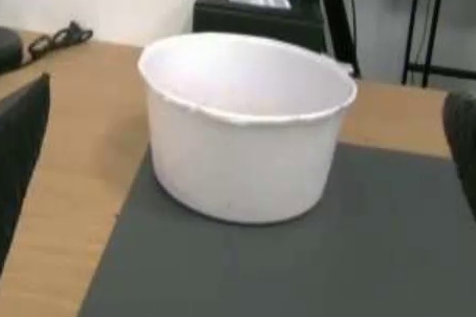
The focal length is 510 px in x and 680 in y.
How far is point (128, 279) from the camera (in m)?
0.42
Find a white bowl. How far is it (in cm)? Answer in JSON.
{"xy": [245, 123], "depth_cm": 43.8}
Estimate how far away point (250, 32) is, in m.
0.78
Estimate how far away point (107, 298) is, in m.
0.40
